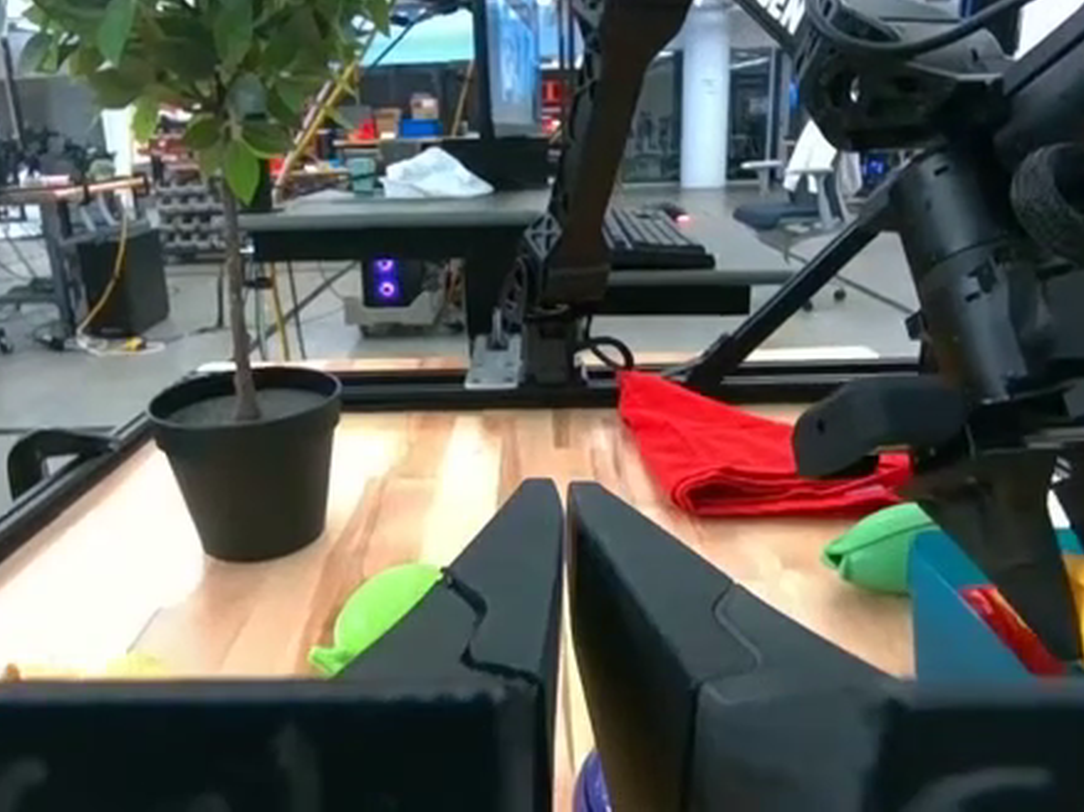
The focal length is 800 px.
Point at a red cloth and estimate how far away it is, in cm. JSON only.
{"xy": [716, 451], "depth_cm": 60.4}
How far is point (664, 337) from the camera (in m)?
0.974
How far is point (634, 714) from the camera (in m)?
0.072
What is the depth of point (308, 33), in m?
0.442
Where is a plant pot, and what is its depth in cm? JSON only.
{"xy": [248, 466], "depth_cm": 48.7}
